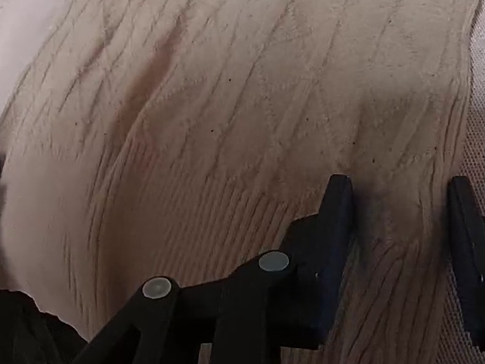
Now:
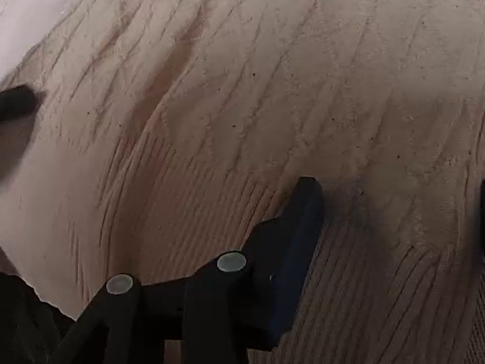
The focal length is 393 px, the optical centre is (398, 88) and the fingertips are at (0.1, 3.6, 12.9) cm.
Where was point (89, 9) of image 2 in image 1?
[75, 23]
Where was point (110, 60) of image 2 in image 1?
[95, 72]
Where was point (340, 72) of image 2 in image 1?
[311, 74]
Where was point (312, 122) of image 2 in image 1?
[286, 123]
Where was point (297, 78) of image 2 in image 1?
[270, 82]
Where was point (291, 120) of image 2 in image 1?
[266, 122]
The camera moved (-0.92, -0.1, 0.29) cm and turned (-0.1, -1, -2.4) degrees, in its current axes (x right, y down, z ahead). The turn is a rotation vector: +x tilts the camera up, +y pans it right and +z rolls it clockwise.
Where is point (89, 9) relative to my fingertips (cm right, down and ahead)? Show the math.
Same point in image 1: (75, 23)
Lens distortion: too large to triangulate
Depth by eye ~ 22.3 cm
Right of the camera ~ -23.2 cm
Down from the camera ~ -5.9 cm
From the fingertips = (right, down, depth) - fingertips = (-23.2, -5.9, 22.3) - (0.1, 3.6, 12.9) = (-23.3, -9.5, 9.4) cm
Is that point where the fingertips would close? no
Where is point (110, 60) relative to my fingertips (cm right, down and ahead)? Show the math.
Same point in image 1: (95, 72)
Lens distortion: too large to triangulate
Depth by eye ~ 17.2 cm
Right of the camera ~ -15.7 cm
Down from the camera ~ -1.5 cm
From the fingertips = (right, down, depth) - fingertips = (-15.7, -1.5, 17.2) - (0.1, 3.6, 12.9) = (-15.8, -5.1, 4.3) cm
Is that point where the fingertips would close? no
